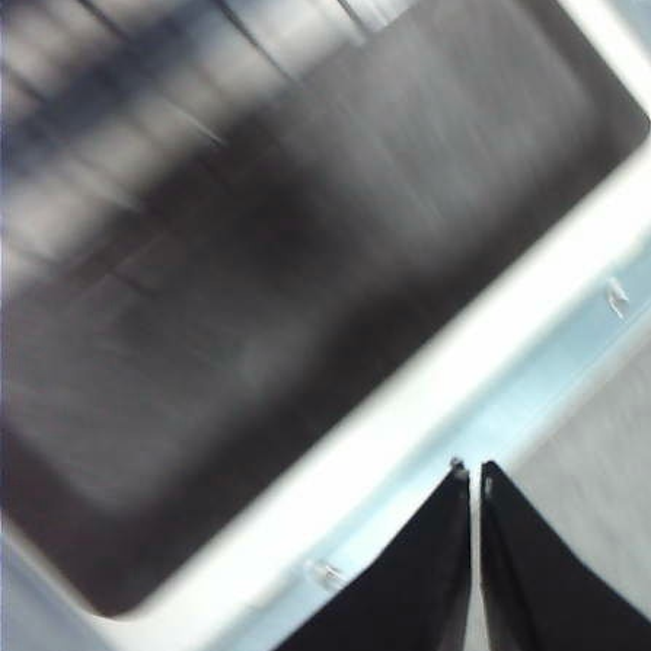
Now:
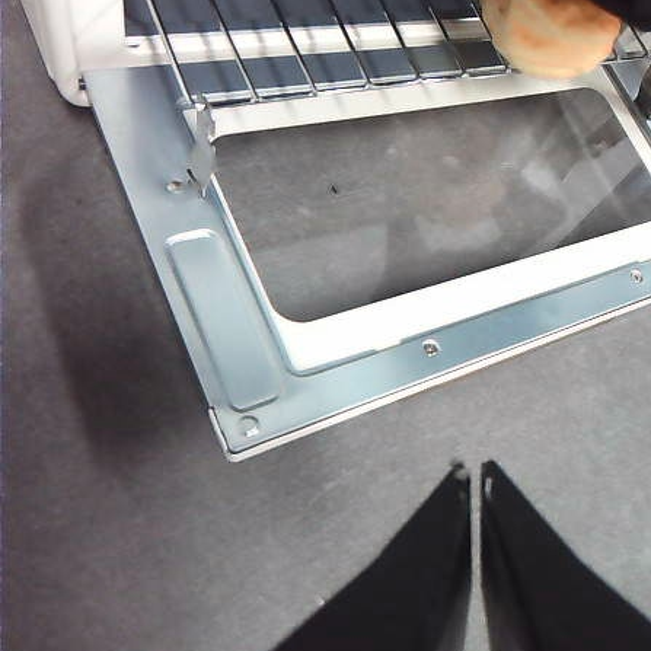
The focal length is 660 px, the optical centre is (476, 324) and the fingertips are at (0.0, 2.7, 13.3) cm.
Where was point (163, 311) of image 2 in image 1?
out of view
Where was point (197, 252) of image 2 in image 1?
out of view
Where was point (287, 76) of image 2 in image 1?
out of view
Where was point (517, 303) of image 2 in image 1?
[445, 425]
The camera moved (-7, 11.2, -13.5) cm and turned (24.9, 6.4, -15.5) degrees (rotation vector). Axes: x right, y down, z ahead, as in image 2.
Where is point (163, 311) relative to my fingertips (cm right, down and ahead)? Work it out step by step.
Match in image 1: out of view, so can't triangulate
Estimated depth ≈ 27.0 cm
Right of the camera = (x - centre x) × depth / focal length = (163 - 476) × 27.0 / 660 = -12.8 cm
Down from the camera = (y - centre y) × depth / focal length = (311 - 324) × 27.0 / 660 = -0.5 cm
Offset = (right, down, depth) - fingertips = (-12.8, -0.5, 27.0) - (0.0, 2.7, 13.3) = (-12.8, -3.2, 13.7) cm
Between the fingers? no
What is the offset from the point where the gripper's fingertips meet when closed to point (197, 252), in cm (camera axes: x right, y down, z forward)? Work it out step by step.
Match in image 1: out of view, so can't triangulate
Estimated depth ≈ 24.2 cm
Right of the camera = (x - centre x) × depth / focal length = (197 - 476) × 24.2 / 660 = -10.2 cm
Down from the camera = (y - centre y) × depth / focal length = (252 - 324) × 24.2 / 660 = -2.6 cm
Offset = (right, down, depth) - fingertips = (-10.2, -2.6, 24.2) - (0.0, 2.7, 13.3) = (-10.2, -5.3, 10.9) cm
Between the fingers? no
